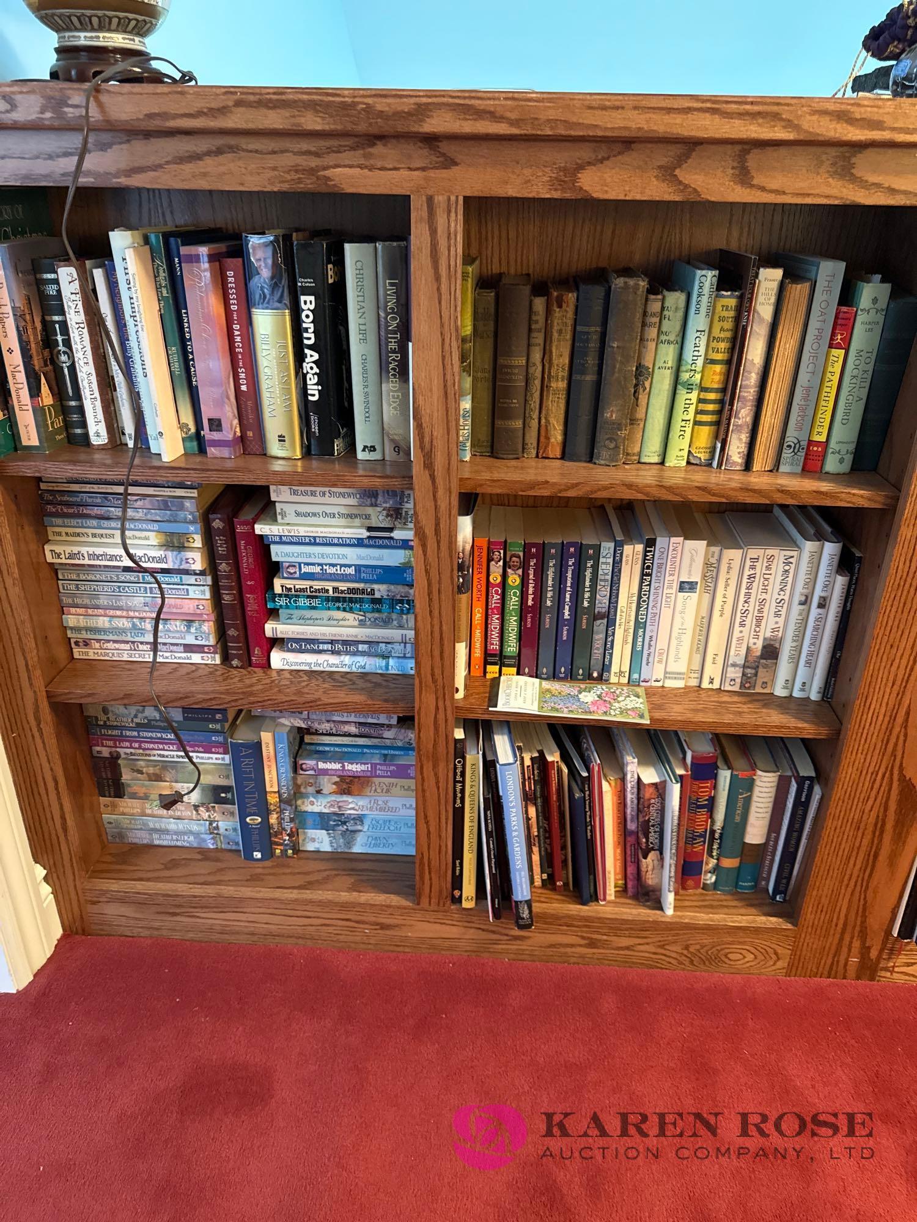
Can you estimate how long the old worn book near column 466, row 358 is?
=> Maybe 215 millimetres.
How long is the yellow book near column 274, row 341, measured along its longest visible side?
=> It comes to about 239 millimetres.
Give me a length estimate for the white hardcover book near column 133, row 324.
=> It's about 240 millimetres long.
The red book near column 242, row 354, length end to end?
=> Looks like 211 millimetres.
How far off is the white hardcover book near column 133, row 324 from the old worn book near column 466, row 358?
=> That's roughly 357 millimetres.
